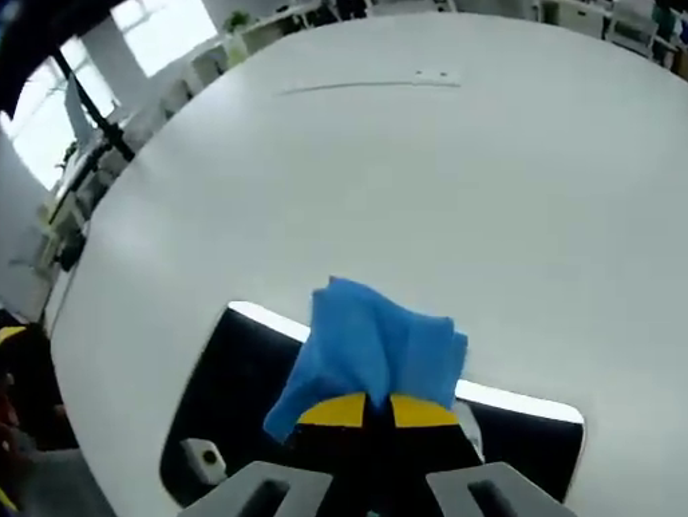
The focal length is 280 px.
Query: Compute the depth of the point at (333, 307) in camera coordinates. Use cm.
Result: About 13.3 cm
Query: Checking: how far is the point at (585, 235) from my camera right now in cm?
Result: About 13.6 cm
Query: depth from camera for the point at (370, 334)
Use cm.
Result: About 12.0 cm
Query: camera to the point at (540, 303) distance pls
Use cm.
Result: About 12.7 cm
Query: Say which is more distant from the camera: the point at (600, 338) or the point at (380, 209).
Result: The point at (380, 209)
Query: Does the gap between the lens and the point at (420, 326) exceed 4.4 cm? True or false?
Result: True
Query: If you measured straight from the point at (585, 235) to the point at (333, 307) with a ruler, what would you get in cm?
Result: About 16.8 cm
